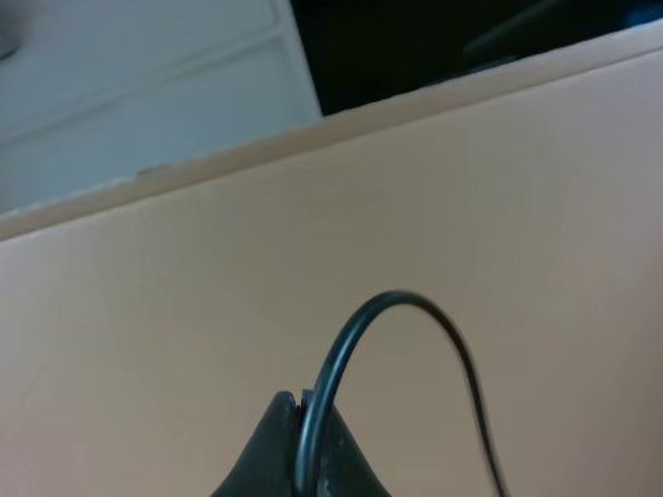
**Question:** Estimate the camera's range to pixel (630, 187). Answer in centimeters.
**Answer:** 52.4cm

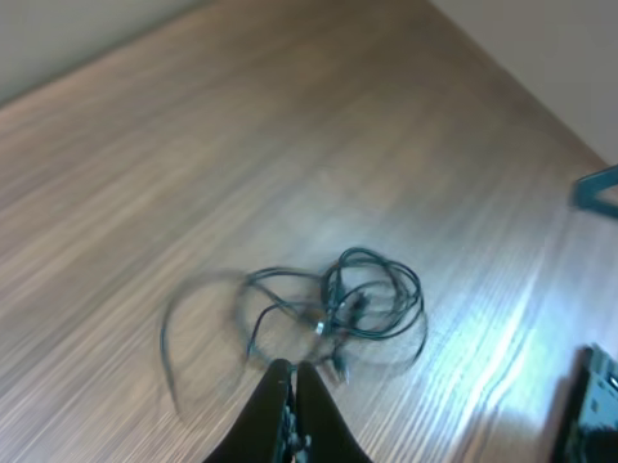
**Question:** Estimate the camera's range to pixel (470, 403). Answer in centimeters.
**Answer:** 49.8cm

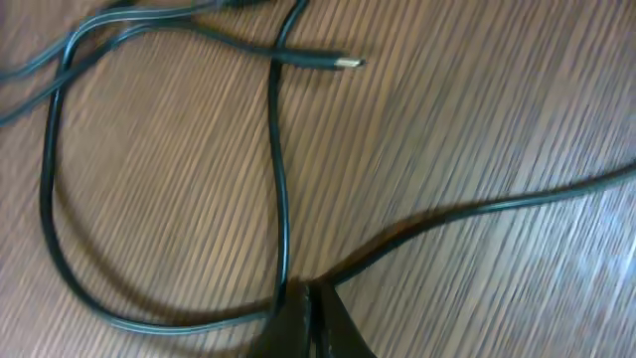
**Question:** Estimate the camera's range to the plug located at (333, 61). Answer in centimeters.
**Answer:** 11.0cm

